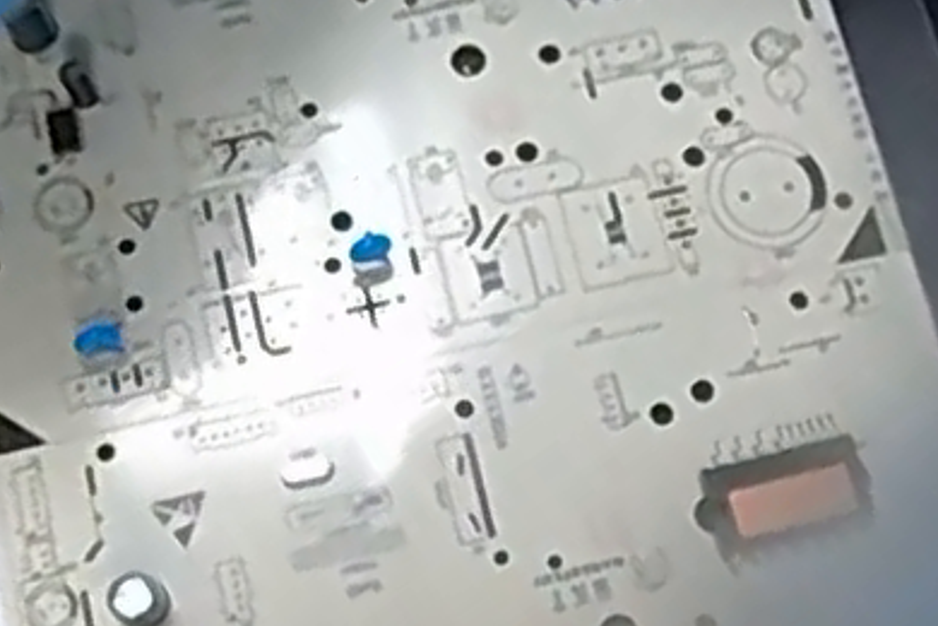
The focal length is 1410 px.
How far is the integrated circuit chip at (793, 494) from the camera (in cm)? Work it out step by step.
Edges: (697, 520), (867, 472)
Actual size ≈ 3.7 cm
Apparent size = sqrt((867 - 697)^2 + (520 - 472)^2) = 177 px
Depth = focal length * actual size / apparent size = 1410 * 3.7 / 177 = 29.5 cm
